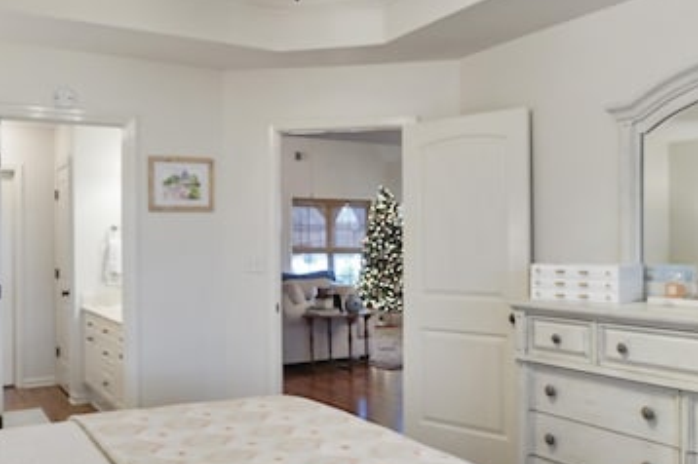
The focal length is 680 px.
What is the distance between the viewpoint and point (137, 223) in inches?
161

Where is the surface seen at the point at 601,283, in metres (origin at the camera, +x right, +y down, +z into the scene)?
(1.05, 0.22, 2.85)

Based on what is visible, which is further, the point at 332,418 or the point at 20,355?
the point at 20,355

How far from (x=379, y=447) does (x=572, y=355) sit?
1189 millimetres

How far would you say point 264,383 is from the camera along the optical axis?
4294 millimetres

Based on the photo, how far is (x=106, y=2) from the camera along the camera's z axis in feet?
11.5

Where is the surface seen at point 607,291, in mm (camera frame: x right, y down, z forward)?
(1063, 250, 2834)

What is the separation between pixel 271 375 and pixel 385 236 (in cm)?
362

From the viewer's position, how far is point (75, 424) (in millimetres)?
2158

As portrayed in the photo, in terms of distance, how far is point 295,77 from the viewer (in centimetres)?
437

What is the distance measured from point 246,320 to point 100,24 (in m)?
1.90

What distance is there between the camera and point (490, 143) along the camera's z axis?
371cm

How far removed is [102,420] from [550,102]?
2.63m

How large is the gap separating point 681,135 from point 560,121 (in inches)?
26.7

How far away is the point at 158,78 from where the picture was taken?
13.8 ft

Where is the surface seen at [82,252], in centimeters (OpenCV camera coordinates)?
(-217, 17, 554)

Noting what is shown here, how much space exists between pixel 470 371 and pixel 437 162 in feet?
3.89

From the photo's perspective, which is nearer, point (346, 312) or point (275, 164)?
point (275, 164)

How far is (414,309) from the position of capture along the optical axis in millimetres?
3998

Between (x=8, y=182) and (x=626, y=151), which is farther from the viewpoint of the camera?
(x=8, y=182)

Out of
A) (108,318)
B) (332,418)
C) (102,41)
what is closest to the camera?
(332,418)

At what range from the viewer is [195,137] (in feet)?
14.2

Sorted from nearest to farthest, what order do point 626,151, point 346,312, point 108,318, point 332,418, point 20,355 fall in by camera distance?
1. point 332,418
2. point 626,151
3. point 108,318
4. point 20,355
5. point 346,312
